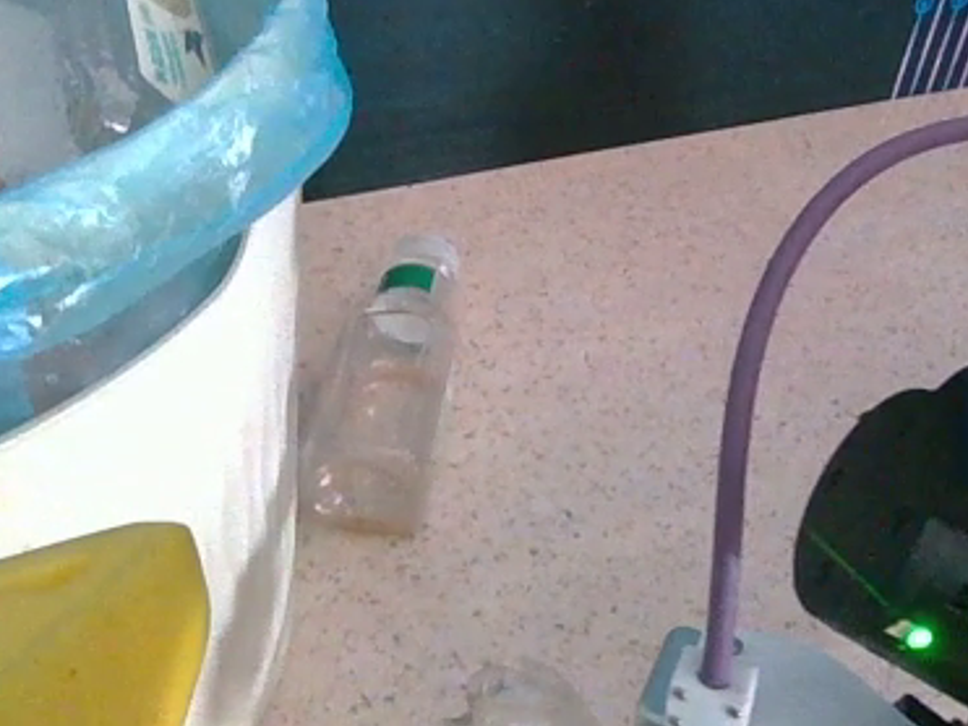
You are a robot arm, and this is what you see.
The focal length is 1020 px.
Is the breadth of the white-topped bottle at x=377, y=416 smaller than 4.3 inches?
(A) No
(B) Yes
B

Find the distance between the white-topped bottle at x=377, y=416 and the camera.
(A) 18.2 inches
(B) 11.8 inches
A

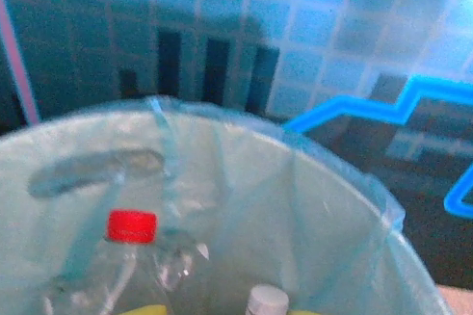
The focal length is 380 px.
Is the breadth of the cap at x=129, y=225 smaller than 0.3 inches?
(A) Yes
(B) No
B

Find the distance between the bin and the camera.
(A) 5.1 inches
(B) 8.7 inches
B

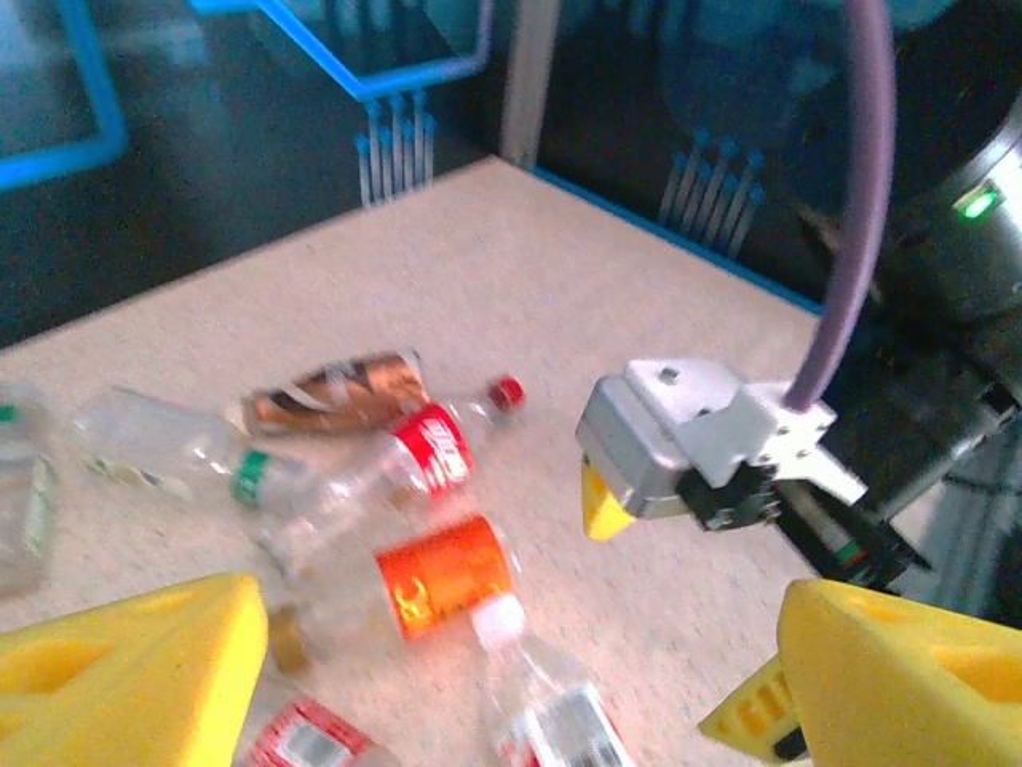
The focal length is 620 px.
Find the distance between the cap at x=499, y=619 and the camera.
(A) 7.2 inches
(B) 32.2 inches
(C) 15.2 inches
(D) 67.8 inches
C

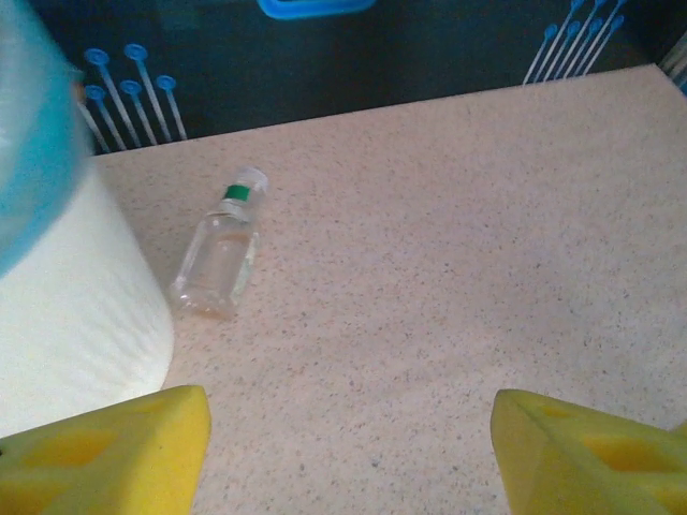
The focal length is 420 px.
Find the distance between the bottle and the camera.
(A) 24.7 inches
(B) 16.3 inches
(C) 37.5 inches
B

